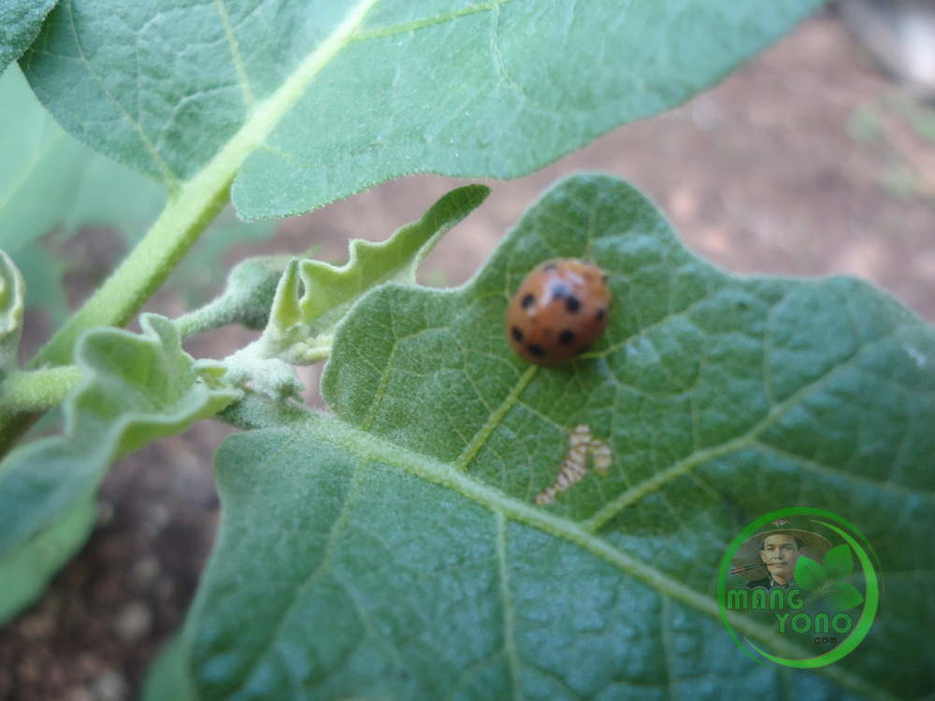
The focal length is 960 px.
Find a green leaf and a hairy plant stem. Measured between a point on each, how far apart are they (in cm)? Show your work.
Green leaf: at (325, 294), depth ≈ 6.5 cm
Hairy plant stem: at (138, 272), depth ≈ 6.7 cm
Difference across the image ≈ 1.3 cm
Depth difference = 6.7 − 6.5 = 0.2 cm
Straight-line distance = √(difference across the image² + depth difference²) = √(1.3² + 0.2²) = 1.3 cm
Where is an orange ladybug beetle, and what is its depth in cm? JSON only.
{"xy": [558, 311], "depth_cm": 5.3}
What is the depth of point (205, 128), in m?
0.071
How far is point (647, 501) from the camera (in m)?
0.056
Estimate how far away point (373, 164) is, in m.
0.063
